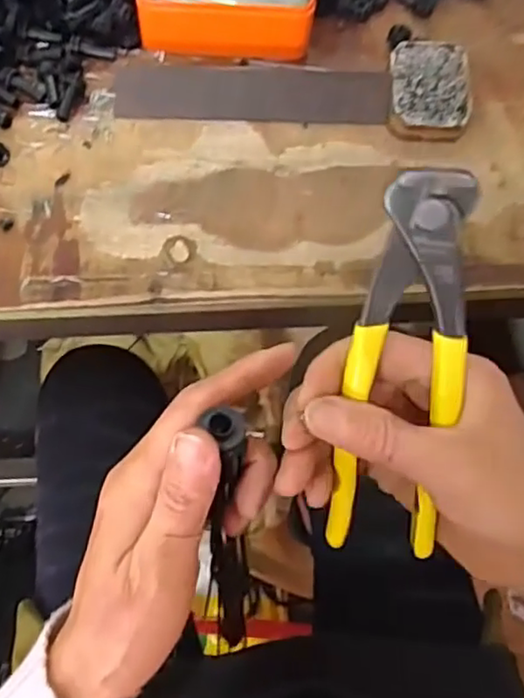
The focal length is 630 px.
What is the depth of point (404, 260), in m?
0.242
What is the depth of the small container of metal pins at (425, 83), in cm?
50.3
